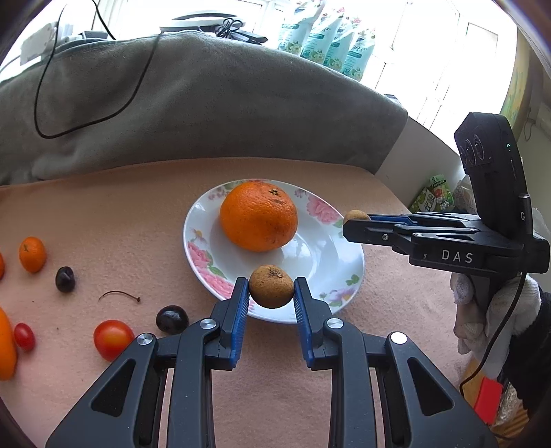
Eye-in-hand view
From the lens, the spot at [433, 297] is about 225 mm away.
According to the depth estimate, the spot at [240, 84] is 217 mm from the camera.
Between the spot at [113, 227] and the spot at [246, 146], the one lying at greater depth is the spot at [246, 146].
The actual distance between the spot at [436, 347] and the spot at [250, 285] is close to 245 mm.
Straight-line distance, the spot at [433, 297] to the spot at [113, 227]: 414 mm.
